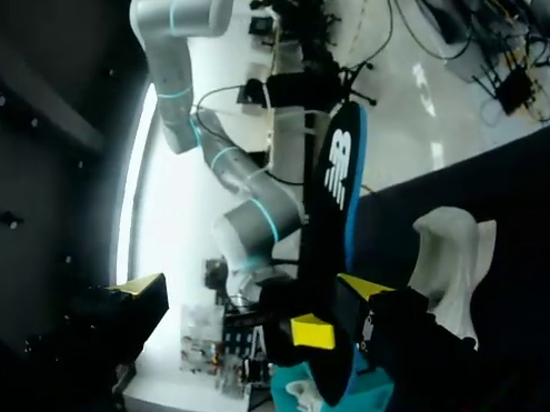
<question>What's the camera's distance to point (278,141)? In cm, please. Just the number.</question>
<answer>332.6</answer>
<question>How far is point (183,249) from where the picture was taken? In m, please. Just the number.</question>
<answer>2.929</answer>
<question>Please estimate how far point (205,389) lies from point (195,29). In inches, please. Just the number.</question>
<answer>164.1</answer>
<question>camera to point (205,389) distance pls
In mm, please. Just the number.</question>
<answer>2764</answer>
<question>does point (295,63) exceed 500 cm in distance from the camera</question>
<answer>No.</answer>
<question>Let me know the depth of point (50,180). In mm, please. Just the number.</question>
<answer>1722</answer>
